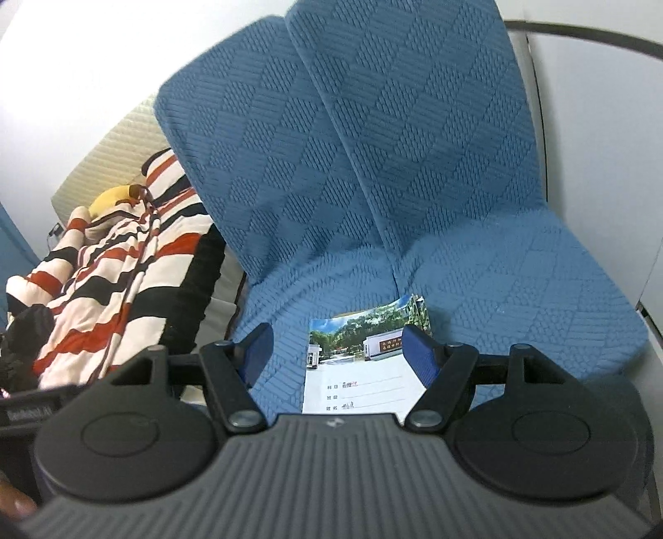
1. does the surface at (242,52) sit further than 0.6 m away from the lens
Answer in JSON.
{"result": false}
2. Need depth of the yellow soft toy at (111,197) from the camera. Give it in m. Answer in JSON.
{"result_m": 1.493}
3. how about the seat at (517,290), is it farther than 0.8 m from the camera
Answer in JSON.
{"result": false}
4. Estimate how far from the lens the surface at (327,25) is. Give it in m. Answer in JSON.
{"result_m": 0.364}
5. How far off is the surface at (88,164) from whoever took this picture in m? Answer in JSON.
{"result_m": 1.541}
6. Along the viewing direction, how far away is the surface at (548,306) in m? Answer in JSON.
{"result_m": 0.353}
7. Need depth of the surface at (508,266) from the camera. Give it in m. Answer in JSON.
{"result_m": 0.442}
